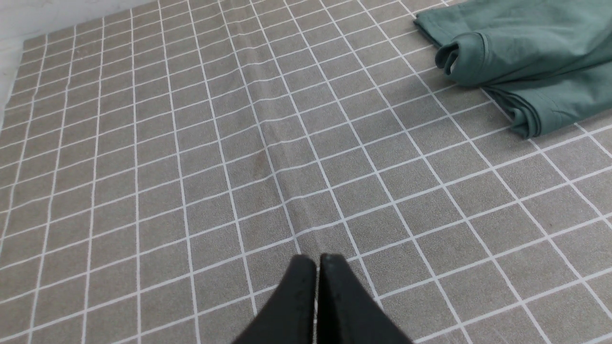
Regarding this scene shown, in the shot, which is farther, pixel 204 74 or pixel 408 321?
pixel 204 74

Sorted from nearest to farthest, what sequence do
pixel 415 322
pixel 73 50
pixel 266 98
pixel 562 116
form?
pixel 415 322, pixel 562 116, pixel 266 98, pixel 73 50

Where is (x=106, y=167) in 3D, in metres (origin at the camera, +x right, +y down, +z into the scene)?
(-0.212, -0.010, 0.454)

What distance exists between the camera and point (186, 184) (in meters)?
0.424

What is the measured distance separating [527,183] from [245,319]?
0.854 ft

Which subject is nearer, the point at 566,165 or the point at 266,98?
the point at 566,165

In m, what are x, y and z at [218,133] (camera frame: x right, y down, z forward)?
(-0.097, -0.047, 0.462)

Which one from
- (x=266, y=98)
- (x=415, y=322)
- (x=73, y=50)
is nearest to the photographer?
(x=415, y=322)

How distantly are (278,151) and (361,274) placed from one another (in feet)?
0.511

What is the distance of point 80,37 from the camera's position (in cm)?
61.9

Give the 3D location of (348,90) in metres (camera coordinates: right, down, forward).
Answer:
(0.044, -0.096, 0.473)

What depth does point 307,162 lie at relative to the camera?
419mm

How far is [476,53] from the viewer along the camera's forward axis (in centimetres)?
40.0

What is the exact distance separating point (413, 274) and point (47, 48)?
23.21 inches

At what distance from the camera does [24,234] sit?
415 millimetres

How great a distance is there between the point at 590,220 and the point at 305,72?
1.041 ft

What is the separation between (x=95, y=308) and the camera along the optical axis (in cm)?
35.6

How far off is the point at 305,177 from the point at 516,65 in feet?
0.738

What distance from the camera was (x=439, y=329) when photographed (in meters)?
0.309

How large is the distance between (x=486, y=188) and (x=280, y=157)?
7.54 inches

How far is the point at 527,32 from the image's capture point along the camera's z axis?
1.361 feet

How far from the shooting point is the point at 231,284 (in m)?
0.352
